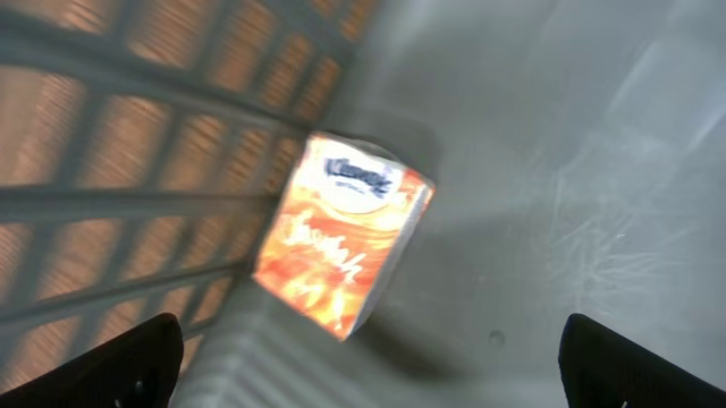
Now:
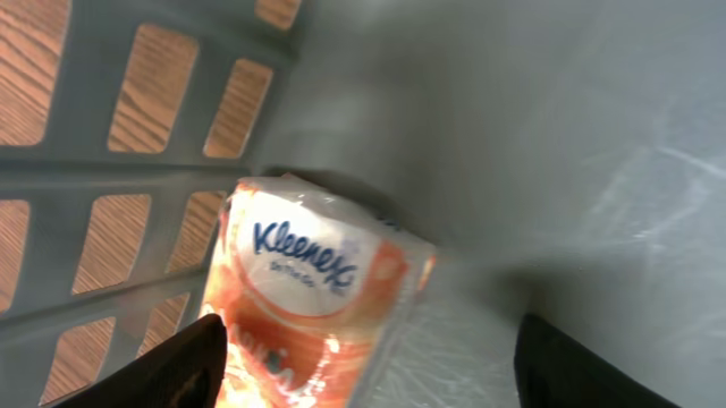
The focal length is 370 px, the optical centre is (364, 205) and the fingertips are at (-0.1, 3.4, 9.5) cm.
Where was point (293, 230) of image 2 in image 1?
[351, 163]
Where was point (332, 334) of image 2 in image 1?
[375, 223]
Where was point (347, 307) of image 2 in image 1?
[386, 206]
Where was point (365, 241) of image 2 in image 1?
[397, 167]
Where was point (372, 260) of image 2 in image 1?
[401, 177]
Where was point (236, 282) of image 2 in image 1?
[310, 195]
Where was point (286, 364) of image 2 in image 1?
[343, 245]
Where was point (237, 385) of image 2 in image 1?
[302, 268]
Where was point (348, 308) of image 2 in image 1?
[386, 206]
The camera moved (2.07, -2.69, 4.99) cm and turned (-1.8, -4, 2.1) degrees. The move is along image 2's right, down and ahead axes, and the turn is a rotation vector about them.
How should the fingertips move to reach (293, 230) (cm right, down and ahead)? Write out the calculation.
Match in image 1: (351, 163)
Lens distortion: small
Without the rotation = (351, 163) rotated by (1.8, 4, -2.1) degrees = (375, 151)
Parallax in x = 375 - 293 = 82 px
Pixels from centre = 375 - 364 = 11 px
Depth = (focal length * move right - pixels from centre * move ahead) / parallax = (370 * 2.07 - 11 * 4.99) / 82 = (765.9 - 54.89) / 82 = 711.01 / 82 = 8.7 cm
Right of the camera = (x - centre x) * depth / focal length = (293 - 364) * 8.7 / 370 = -1.7 cm
Down from the camera = (y - centre y) * depth / focal length = (230 - 205) * 8.7 / 370 = 0.6 cm
From the fingertips = (right, down, depth) - fingertips = (-1.7, 0.6, 8.7) - (-0.1, 3.4, 9.5) = (-1.6, -2.8, -0.8) cm
Between the fingers? no
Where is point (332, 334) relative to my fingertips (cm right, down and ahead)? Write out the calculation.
Match in image 1: (375, 223)
Lens distortion: small
Without the rotation = (375, 223) rotated by (1.8, 4, -2.1) degrees = (401, 211)
Parallax in y = 211 - 334 = -123 px
Pixels from centre = 211 - 205 = 6 px
Depth = (focal length * move down - pixels from centre * move ahead) / parallax = (370 * (-2.69) - 6 * 4.99) / (-123) = (-995.3 - 29.94) / (-123) = -1025.24 / (-123) = 8.3 cm
Right of the camera = (x - centre x) * depth / focal length = (332 - 364) * 8.3 / 370 = -0.7 cm
Down from the camera = (y - centre y) * depth / focal length = (334 - 205) * 8.3 / 370 = 2.9 cm
From the fingertips = (right, down, depth) - fingertips = (-0.7, 2.9, 8.3) - (-0.1, 3.4, 9.5) = (-0.6, -0.5, -1.2) cm
Between the fingers? yes
